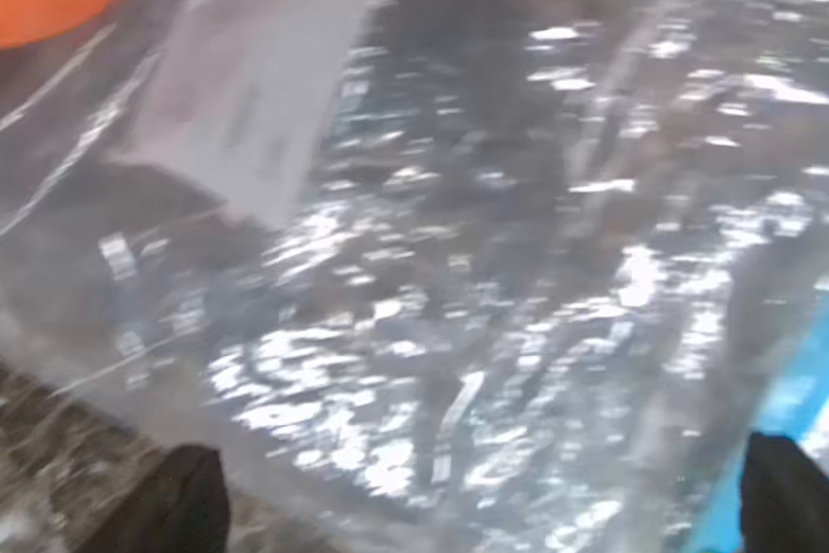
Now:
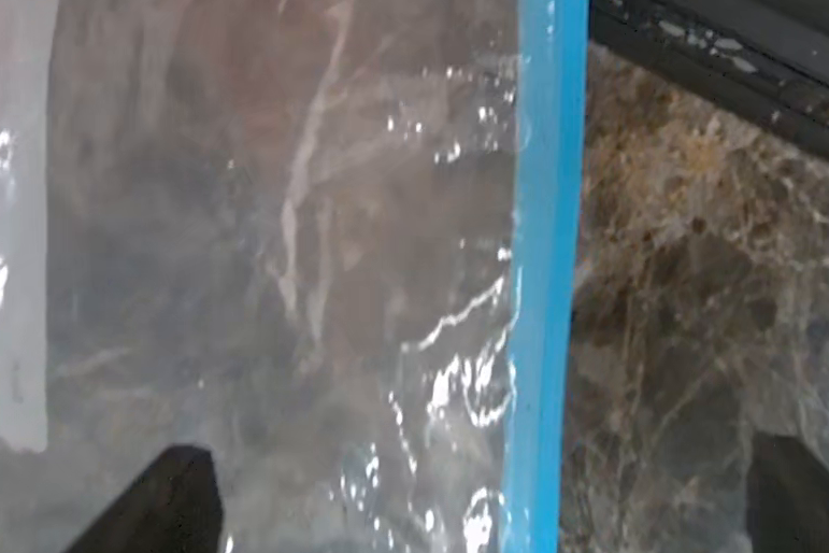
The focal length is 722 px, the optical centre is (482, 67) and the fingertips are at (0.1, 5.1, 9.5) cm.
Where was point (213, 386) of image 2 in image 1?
[472, 222]
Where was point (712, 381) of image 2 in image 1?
out of view
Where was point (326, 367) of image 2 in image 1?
[595, 237]
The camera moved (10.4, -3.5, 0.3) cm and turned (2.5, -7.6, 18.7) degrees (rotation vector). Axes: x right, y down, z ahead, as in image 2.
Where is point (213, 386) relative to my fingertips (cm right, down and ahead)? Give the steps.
Match in image 1: (472, 222)
Lens distortion: small
Corrected for the turn = (472, 222) rotated by (-2.5, 7.6, -18.7) degrees = (624, 236)
Shift in x = 624 - 213 = 411 px
Pixels from centre = 624 - 482 = 142 px
Depth = (focal length * move right - pixels from centre * move ahead) / shift = (722 * 10.4 - 142 * 0.3) / 411 = (7508.8 - 42.6) / 411 = 7466.2 / 411 = 18.2 cm
Right of the camera ≈ -6.8 cm
Down from the camera ≈ 7.5 cm
Offset = (right, down, depth) - fingertips = (-6.8, 7.5, 18.2) - (0.1, 5.1, 9.5) = (-6.9, 2.4, 8.7) cm
Between the fingers? no
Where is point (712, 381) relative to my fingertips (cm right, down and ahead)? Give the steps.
Match in image 1: out of view, so can't triangulate
Depth by eye ≈ 15.5 cm
Right of the camera ≈ 4.9 cm
Down from the camera ≈ 6.3 cm
Offset = (right, down, depth) - fingertips = (4.9, 6.3, 15.5) - (0.1, 5.1, 9.5) = (4.8, 1.2, 6.0) cm
Between the fingers? no
